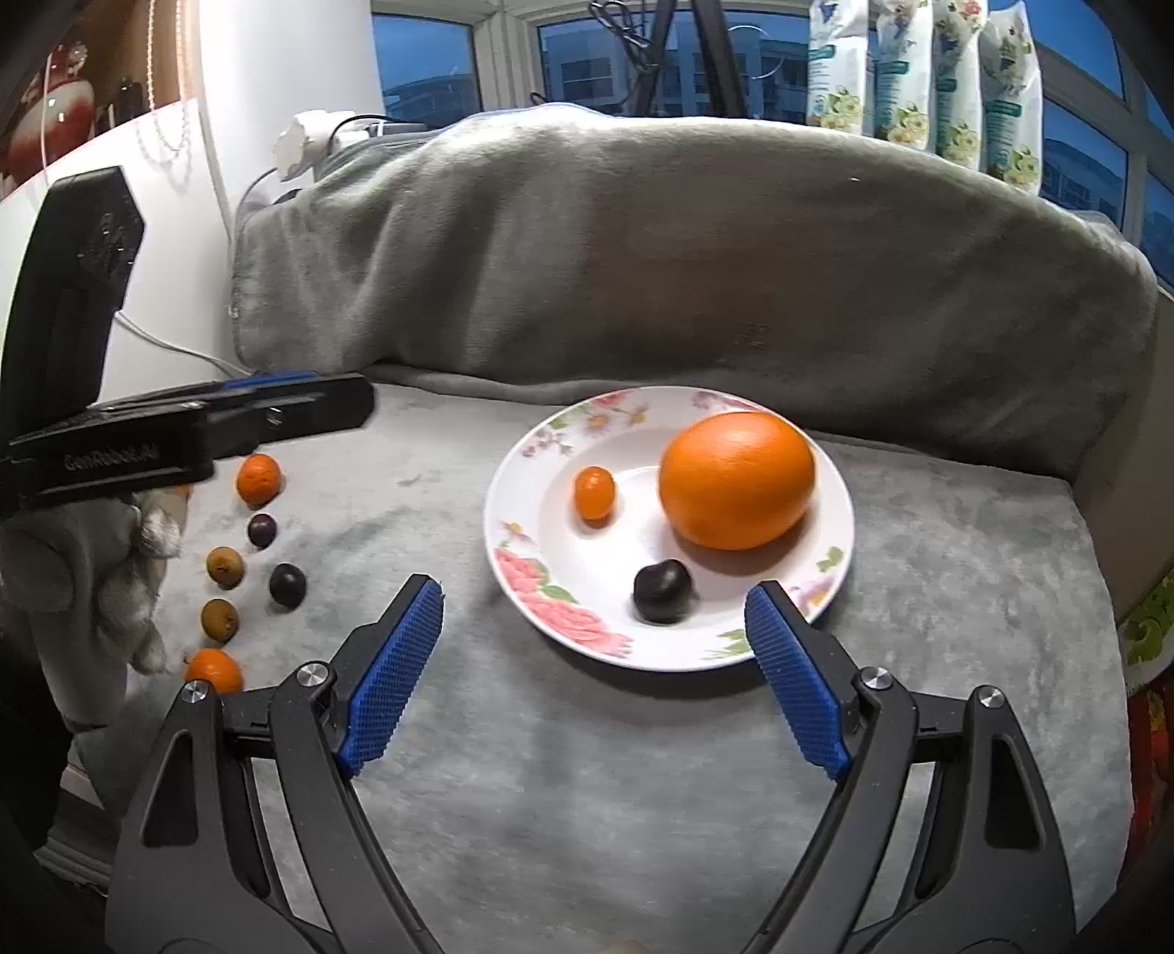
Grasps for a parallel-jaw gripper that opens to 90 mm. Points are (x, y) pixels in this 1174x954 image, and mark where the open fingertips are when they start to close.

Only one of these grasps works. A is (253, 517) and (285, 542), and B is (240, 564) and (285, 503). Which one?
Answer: A

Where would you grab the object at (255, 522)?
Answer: [[238, 541], [294, 522]]

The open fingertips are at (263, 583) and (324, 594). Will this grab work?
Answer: Yes

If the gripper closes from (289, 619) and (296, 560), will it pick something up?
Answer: Yes

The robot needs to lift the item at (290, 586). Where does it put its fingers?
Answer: [[266, 616], [316, 563]]

